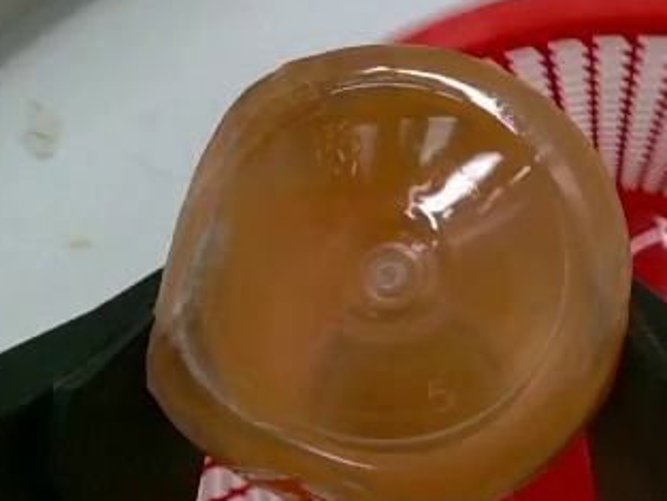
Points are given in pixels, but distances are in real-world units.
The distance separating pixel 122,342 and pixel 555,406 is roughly 2.1 inches.
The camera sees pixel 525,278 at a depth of 4.3 inches.
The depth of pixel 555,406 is 4.1 inches.
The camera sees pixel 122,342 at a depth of 4.1 inches.
